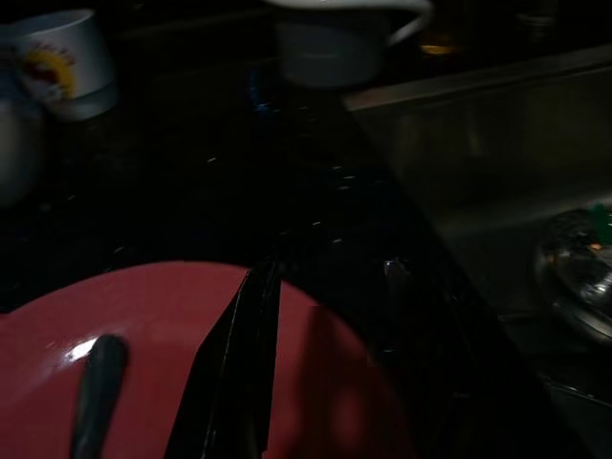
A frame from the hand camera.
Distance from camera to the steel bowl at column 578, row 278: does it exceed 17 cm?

yes

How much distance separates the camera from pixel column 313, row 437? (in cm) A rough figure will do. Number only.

15

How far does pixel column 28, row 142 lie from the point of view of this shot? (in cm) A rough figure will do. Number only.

29

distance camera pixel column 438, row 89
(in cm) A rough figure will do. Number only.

42

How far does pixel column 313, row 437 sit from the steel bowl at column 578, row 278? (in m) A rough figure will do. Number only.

0.38

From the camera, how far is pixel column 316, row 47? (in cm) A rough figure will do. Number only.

37

